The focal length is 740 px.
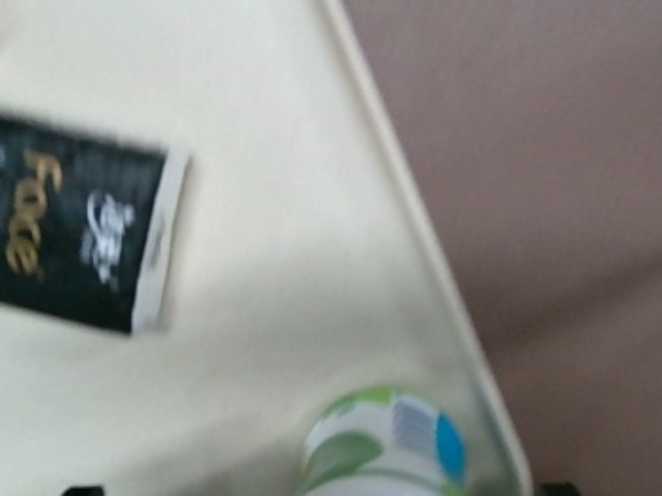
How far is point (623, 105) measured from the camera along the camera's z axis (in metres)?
0.21

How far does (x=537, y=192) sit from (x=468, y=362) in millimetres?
55

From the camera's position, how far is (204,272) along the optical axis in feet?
0.75

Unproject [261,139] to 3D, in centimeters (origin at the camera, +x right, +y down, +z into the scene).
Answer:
(-2.0, -3.2, 22.0)

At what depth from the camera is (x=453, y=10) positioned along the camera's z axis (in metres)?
0.21

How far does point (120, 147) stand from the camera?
0.20 metres

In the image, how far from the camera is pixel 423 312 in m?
0.22

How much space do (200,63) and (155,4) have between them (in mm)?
22

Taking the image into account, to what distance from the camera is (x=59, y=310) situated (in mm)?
206

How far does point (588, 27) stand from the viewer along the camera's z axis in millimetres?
207

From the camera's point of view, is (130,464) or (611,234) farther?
(130,464)

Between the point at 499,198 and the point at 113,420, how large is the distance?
0.14 m

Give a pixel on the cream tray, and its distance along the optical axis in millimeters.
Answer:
[42, 411], 241 millimeters

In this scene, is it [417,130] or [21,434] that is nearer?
[417,130]

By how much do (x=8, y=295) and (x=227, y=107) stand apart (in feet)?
0.27

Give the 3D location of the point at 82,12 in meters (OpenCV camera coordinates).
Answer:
(-0.073, -0.070, 0.220)

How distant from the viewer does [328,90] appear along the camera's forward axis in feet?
0.71
